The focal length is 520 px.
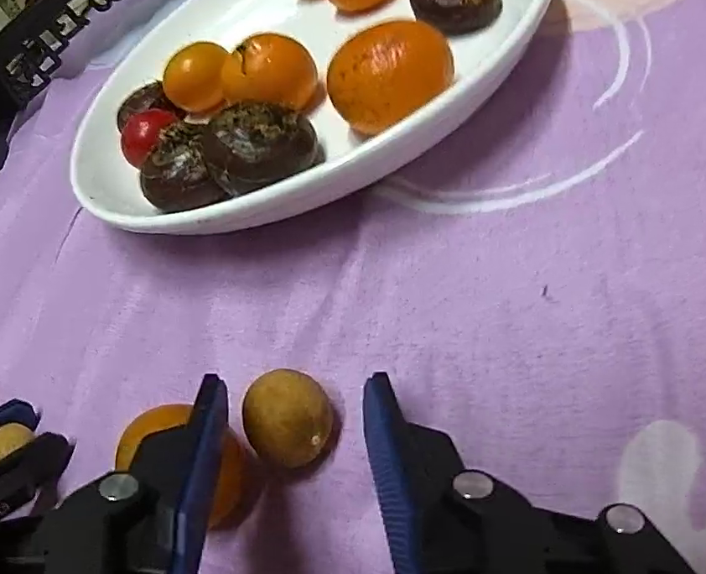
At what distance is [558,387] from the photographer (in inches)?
4.69

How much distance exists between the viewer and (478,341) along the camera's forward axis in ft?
0.442

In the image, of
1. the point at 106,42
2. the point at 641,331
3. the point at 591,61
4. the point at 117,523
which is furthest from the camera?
the point at 106,42

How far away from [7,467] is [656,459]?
0.198 meters

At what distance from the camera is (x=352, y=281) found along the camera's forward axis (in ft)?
0.530

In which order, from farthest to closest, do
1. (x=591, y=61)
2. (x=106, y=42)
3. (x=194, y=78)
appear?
(x=106, y=42) > (x=194, y=78) > (x=591, y=61)

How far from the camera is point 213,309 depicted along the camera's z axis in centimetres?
18.0

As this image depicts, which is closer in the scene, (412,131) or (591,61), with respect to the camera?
(412,131)

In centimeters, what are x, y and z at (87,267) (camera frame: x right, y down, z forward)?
(-13.0, -0.9, 23.0)

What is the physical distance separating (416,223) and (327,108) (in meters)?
0.076

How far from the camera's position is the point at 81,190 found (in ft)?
0.662

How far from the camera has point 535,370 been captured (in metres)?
0.124

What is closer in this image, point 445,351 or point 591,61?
point 445,351

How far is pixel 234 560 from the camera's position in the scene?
0.127 meters

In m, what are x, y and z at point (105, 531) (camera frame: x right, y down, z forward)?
(-0.037, 0.038, 0.066)

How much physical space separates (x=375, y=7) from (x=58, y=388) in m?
0.240

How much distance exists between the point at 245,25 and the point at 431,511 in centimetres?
30.7

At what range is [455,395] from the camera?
0.424ft

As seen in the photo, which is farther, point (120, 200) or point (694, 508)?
point (120, 200)

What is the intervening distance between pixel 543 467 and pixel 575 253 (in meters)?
0.059

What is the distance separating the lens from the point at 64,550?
0.198ft

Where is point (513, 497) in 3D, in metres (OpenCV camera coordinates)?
(0.028, 0.036, 0.081)

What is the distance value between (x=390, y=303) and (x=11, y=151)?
475 millimetres
